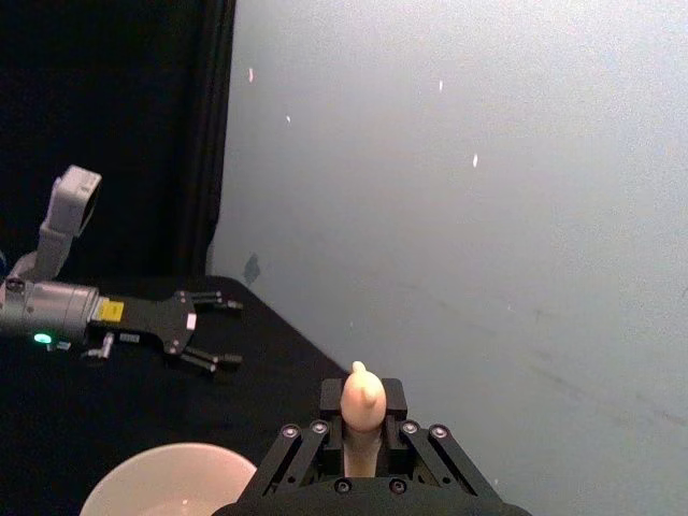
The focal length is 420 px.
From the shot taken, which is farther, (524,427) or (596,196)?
(524,427)

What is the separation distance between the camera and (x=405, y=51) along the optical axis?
57.9 cm

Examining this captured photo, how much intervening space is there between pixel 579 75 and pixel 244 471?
477mm

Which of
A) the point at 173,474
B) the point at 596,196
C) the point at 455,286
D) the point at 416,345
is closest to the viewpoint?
the point at 173,474

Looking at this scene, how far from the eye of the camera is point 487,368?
49.1cm

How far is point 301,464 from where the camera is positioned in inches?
4.54

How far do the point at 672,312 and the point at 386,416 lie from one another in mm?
341

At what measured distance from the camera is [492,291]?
48.5 cm

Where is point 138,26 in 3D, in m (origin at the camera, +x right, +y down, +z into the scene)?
(-0.410, -0.468, 0.846)

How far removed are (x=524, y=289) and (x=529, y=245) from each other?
0.158ft

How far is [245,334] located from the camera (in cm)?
72.1

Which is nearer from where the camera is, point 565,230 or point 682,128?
point 682,128

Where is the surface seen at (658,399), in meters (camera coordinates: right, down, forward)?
(0.276, 0.123, 0.365)

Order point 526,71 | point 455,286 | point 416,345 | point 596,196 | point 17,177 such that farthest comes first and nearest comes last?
point 17,177, point 416,345, point 455,286, point 526,71, point 596,196

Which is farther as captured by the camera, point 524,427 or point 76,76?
point 76,76

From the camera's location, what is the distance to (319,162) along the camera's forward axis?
73.0 centimetres

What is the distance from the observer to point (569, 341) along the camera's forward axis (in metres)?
0.422

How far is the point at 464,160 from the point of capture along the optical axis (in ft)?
1.674

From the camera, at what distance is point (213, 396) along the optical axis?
540 millimetres

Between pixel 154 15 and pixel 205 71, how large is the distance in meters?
0.139

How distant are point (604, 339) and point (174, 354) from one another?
1.340 ft

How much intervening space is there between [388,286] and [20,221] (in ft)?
2.402

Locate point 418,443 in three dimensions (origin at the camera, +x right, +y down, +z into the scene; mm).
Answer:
(23, 55, 126)
